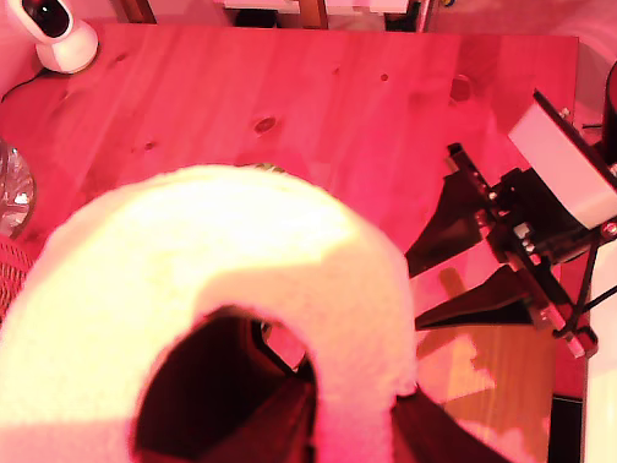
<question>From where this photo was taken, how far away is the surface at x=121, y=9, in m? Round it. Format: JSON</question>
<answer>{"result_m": 0.84}</answer>
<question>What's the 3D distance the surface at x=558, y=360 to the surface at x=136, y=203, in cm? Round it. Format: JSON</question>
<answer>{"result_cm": 44}</answer>
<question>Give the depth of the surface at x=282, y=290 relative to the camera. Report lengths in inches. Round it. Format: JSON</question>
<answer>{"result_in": 5}</answer>
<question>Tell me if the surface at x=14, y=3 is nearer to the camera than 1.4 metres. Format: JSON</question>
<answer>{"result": true}</answer>
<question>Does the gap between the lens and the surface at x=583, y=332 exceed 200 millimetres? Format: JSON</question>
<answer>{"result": true}</answer>
